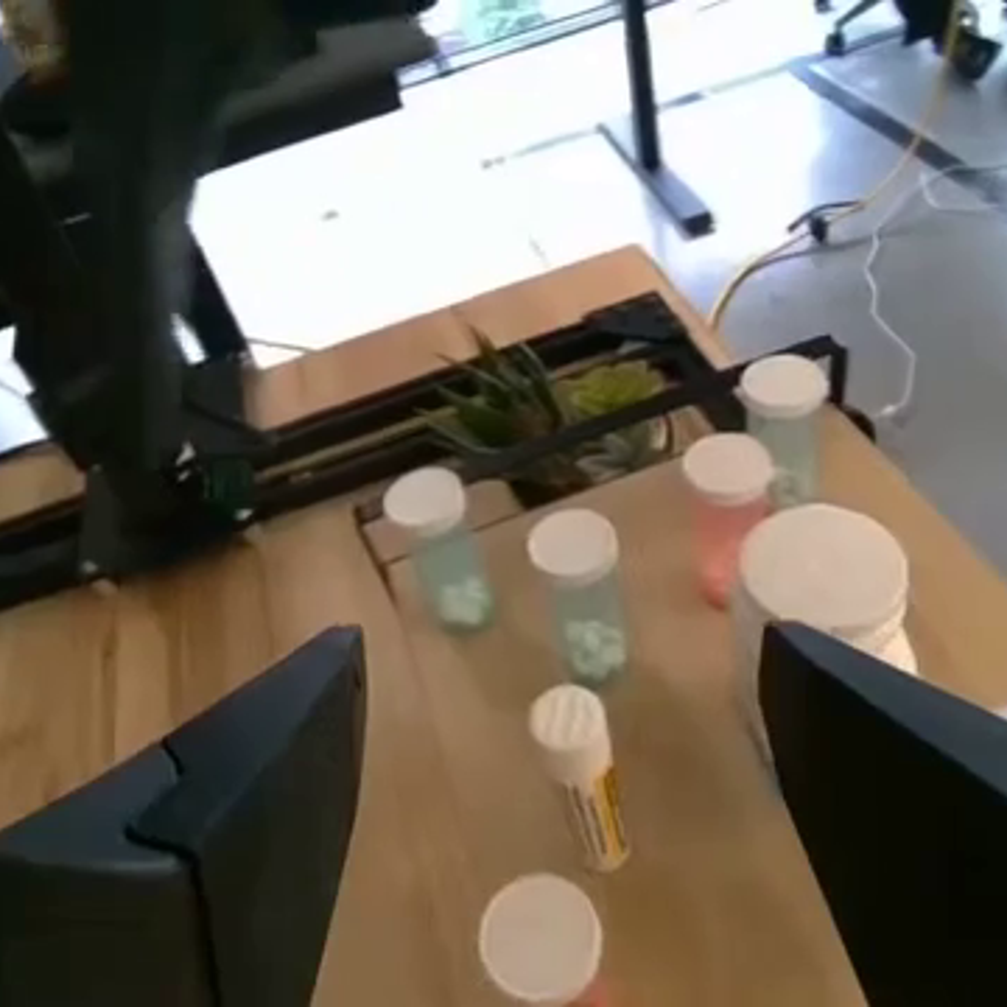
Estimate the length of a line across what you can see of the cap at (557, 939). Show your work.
Physical size ≈ 2.6 cm
Edge pixels: (479, 939), (600, 939)
Size in pixels = 600 - 479 = 121 px
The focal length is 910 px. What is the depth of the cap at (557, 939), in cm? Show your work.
Depth = focal length * physical size / size in pixels = 910 * 2.6 / 121 = 19.6 cm
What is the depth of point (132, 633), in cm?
57.1
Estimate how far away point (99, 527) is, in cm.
60.7
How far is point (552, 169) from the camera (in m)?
2.72
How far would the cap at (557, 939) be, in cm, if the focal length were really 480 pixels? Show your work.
Depth = focal length * physical size / size in pixels = 480 * 2.6 / 121 = 10.3 cm
